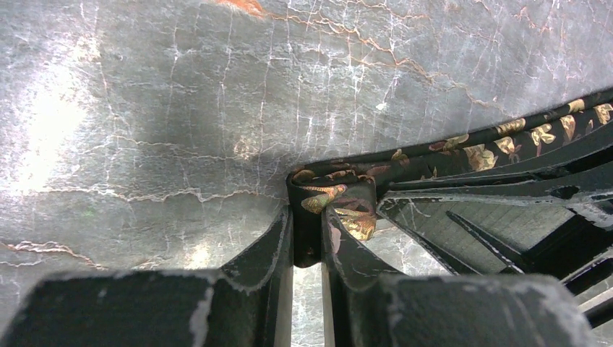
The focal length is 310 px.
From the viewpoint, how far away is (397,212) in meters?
0.159

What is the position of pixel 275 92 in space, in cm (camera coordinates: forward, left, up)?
(14.8, 1.7, 3.8)

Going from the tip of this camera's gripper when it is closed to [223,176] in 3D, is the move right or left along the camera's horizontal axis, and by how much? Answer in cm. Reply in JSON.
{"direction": "left", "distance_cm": 3.9}

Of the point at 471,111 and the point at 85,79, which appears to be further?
the point at 471,111

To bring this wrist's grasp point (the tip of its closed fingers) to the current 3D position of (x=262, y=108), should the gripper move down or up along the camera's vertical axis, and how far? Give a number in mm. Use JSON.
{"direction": "up", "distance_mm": 50}

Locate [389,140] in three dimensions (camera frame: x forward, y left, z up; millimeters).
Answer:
(187, -47, 20)

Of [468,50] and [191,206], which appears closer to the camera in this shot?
[191,206]

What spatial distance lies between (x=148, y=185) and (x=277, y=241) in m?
0.069

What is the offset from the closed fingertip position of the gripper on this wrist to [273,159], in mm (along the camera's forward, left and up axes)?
(6, 17, 26)

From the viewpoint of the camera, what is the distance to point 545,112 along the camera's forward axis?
0.256 metres

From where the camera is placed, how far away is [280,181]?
0.160m

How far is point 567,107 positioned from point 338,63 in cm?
23.2

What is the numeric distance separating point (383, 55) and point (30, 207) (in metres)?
0.173

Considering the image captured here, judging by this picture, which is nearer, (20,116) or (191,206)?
(20,116)

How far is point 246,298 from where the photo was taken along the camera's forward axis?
0.138 feet

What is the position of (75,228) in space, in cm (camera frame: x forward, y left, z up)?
(12.3, 9.4, -2.1)

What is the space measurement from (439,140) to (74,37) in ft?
0.647

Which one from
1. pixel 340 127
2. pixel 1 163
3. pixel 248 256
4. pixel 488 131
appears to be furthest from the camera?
pixel 488 131

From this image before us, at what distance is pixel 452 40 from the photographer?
0.629 ft

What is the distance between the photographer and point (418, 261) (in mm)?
228

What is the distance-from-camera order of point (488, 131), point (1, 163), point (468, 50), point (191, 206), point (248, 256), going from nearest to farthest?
1. point (248, 256)
2. point (1, 163)
3. point (191, 206)
4. point (468, 50)
5. point (488, 131)

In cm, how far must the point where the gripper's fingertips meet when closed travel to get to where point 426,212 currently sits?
5.8

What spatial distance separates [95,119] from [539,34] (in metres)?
0.290

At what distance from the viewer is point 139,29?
0.383 feet

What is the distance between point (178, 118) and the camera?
0.429ft

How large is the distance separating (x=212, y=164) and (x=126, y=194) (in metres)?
0.037

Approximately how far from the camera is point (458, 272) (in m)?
0.152
